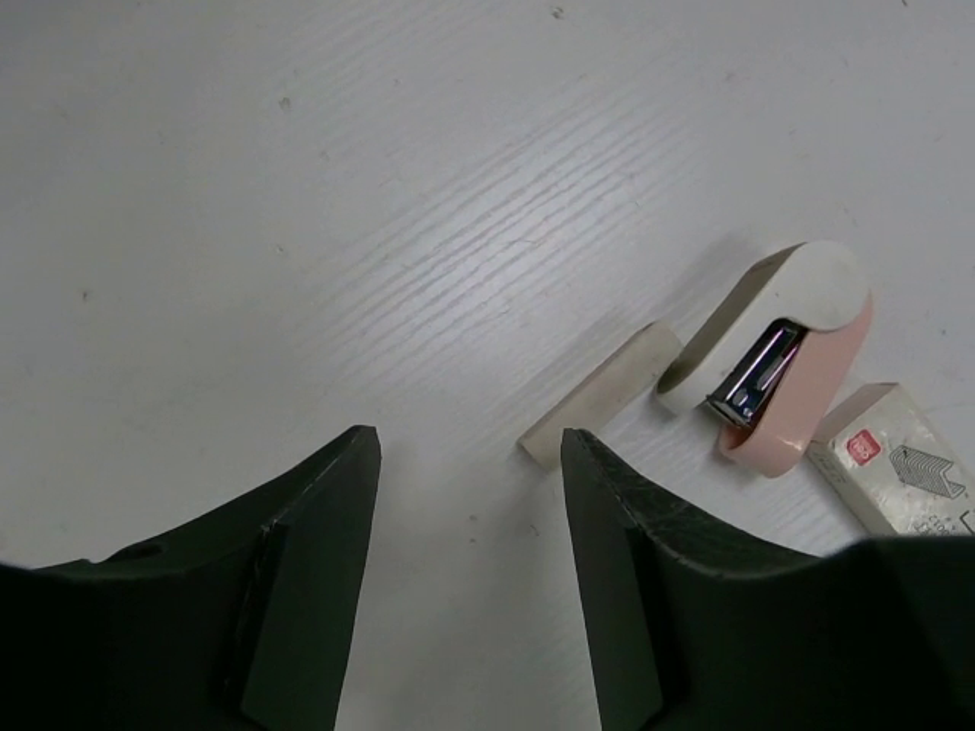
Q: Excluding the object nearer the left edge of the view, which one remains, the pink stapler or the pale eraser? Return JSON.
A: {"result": "the pink stapler"}
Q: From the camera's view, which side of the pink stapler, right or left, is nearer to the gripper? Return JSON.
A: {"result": "left"}
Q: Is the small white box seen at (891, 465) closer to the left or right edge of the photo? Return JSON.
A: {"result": "right"}
